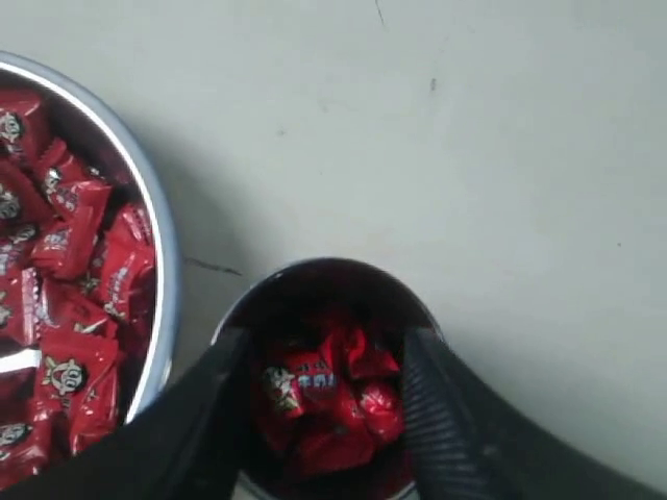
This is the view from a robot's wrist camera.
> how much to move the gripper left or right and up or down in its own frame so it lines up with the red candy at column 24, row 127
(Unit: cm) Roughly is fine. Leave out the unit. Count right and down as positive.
[-13, -4]
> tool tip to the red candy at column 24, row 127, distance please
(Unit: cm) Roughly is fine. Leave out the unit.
18
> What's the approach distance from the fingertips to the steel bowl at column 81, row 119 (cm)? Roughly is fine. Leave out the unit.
11
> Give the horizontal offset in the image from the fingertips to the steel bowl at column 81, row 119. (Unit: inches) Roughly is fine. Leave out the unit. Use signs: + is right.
-4
